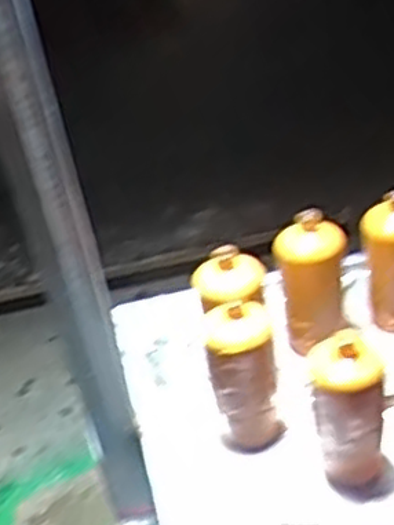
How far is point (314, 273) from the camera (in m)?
1.076
